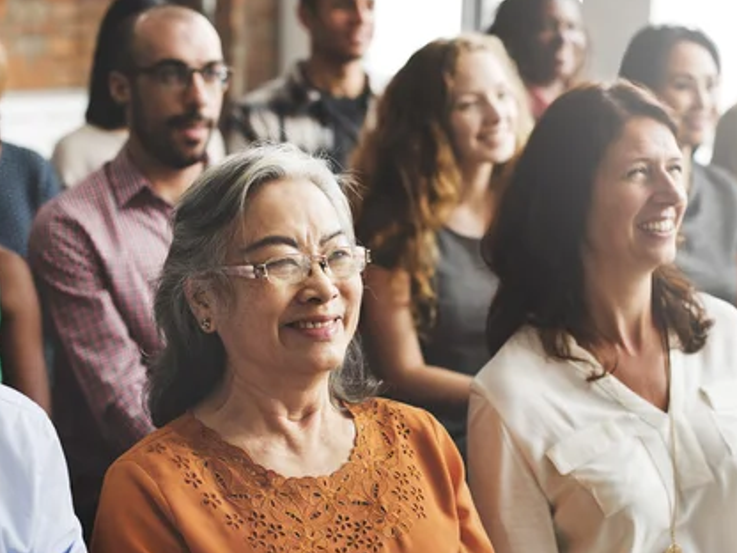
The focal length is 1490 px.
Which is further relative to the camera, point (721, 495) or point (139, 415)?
point (139, 415)

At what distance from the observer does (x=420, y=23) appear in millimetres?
5846

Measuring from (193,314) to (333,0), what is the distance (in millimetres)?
2614

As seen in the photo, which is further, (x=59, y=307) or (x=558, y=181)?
(x=59, y=307)

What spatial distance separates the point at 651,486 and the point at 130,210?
1.29 m

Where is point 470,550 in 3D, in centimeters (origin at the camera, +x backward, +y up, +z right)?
(-185, -34, 13)

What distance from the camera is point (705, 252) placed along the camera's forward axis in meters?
3.10

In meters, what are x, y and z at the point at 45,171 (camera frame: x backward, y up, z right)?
(-3.33, 0.23, -0.71)

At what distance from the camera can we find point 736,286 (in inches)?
122

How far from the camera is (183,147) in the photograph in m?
2.99

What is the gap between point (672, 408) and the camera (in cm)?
213

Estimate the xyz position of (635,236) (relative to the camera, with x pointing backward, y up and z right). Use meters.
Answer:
(-2.14, 0.06, 0.39)

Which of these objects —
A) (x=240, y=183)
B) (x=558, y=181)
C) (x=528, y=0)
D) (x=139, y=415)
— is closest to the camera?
(x=240, y=183)

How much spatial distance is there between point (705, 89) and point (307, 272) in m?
1.74

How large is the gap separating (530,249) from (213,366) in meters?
0.57

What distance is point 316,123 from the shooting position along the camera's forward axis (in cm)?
418

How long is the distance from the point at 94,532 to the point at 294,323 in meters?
0.34

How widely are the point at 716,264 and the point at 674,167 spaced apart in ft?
3.14

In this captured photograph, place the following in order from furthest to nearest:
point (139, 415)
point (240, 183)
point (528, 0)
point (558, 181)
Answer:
point (528, 0)
point (139, 415)
point (558, 181)
point (240, 183)

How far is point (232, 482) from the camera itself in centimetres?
174

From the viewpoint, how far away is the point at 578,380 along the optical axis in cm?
212

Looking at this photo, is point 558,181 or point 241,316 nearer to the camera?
point 241,316

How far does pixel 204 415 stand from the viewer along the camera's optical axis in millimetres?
1820
